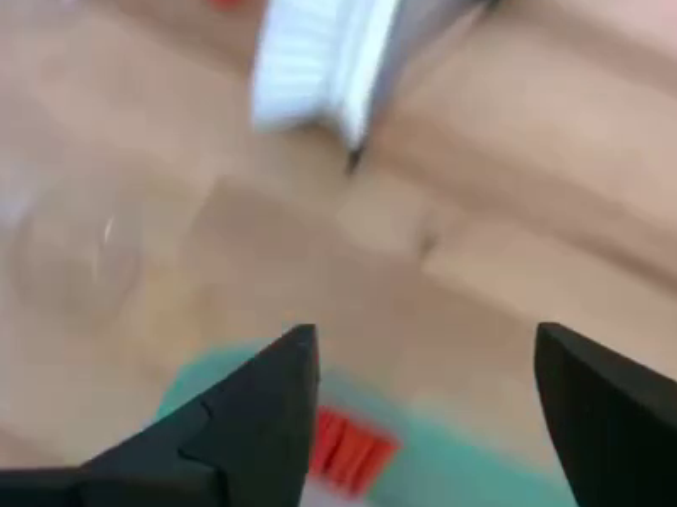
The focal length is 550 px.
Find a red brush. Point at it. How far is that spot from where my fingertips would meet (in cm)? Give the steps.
Where the fingertips would meet: pixel (441, 357), depth ≈ 10.9 cm
Red brush: pixel (353, 450), depth ≈ 21.3 cm
Ahead = object depth - fingertip depth = 21.3 - 10.9 = 10.4 cm
Right of the fingertips ≈ -2.4 cm
Down from the fingertips ≈ 5.4 cm
Total distance = √(ahead² + right² + down²) = √(10.4² + (-2.4)² + 5.4²) = 12.0 cm
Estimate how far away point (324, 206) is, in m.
0.23
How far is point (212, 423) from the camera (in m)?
0.07
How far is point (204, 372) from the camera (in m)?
0.23
